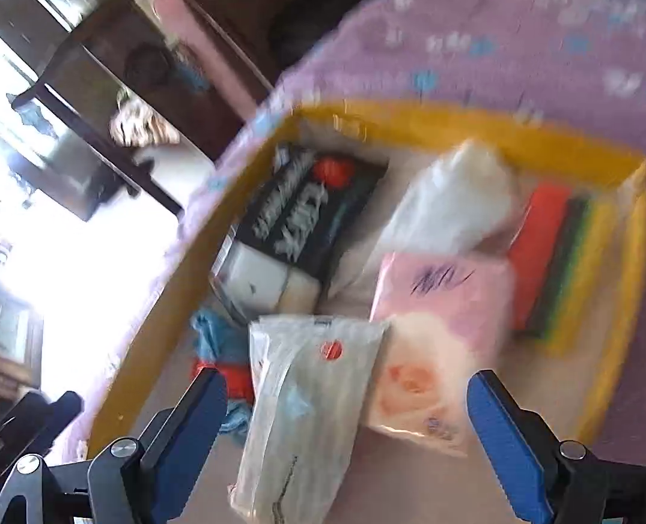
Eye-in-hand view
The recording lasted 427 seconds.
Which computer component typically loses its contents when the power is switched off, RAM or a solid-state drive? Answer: RAM
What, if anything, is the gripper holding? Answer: The gripper is not holding anything.
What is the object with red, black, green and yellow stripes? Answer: A stack of colored blocks or strips
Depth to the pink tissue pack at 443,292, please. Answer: In camera coordinates, the pink tissue pack at 443,292 has a depth of 5.6 in.
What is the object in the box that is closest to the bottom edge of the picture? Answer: A clear plastic packet with whitish contents
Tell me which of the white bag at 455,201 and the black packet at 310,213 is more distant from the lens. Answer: Of the white bag at 455,201 and the black packet at 310,213, the camera is farther from the black packet.
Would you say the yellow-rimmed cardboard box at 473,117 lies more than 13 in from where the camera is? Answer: no
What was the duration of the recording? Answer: 427 seconds
